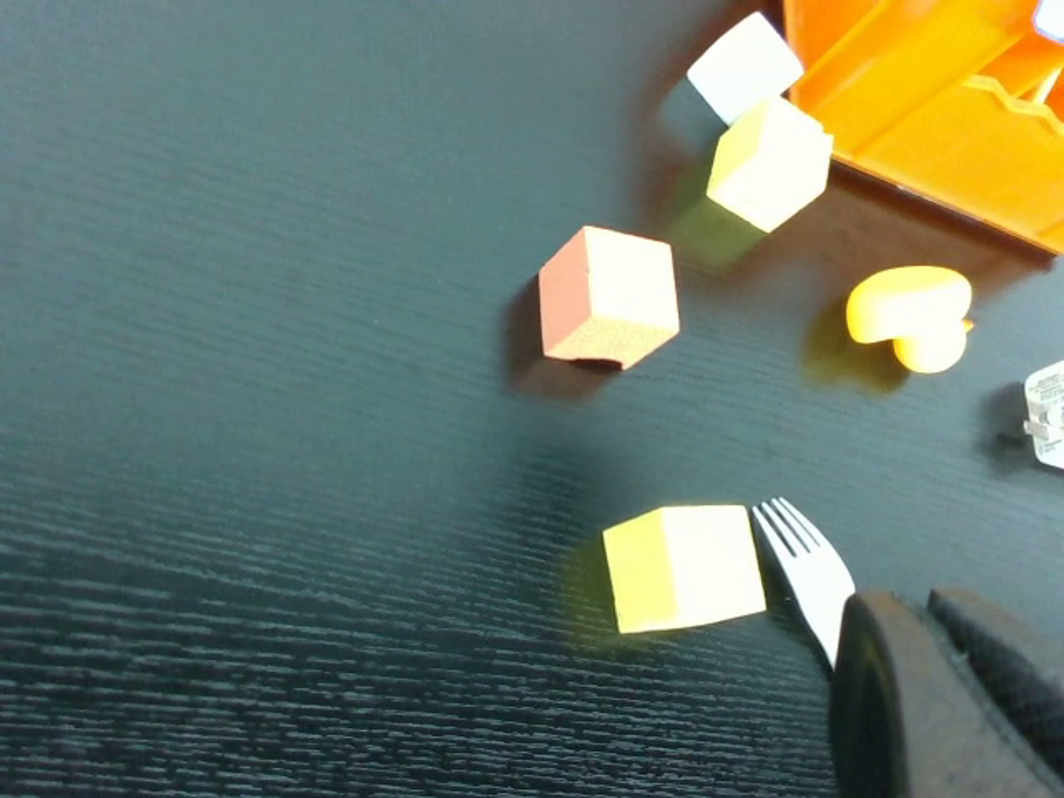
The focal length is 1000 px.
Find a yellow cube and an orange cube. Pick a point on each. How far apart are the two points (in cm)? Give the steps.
Yellow cube: pixel (682, 561), depth: about 32.7 cm
Orange cube: pixel (607, 286), depth: about 34.8 cm
Gap across the image: about 9.5 cm
Depth gap = 34.8 - 32.7 = 2.1 cm
Straight-line distance = sqrt(gap across the image^2 + depth gap^2) = sqrt(9.5^2 + 2.1^2) = 9.7 cm
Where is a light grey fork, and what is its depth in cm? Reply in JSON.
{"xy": [815, 569], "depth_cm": 38.1}
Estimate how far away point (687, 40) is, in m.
0.477
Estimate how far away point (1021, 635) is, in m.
0.099
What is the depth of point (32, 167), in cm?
31.0
